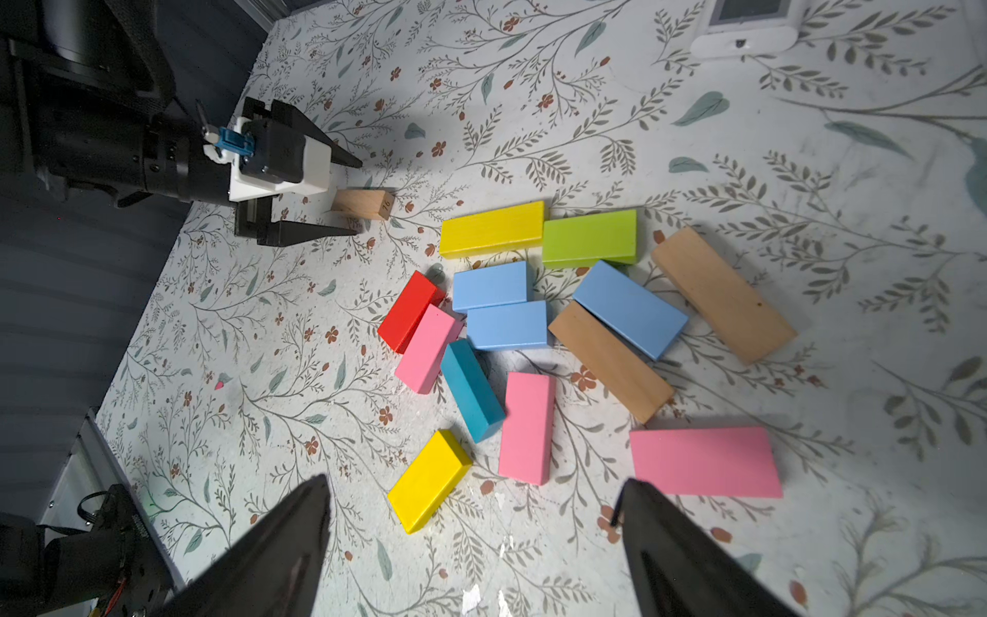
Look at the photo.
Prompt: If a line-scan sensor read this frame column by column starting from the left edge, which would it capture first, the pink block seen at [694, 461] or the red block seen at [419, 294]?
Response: The red block.

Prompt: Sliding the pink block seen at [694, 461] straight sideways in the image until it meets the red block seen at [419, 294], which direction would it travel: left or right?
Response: Left.

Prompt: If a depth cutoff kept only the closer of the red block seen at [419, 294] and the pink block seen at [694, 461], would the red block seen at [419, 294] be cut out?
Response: Yes.

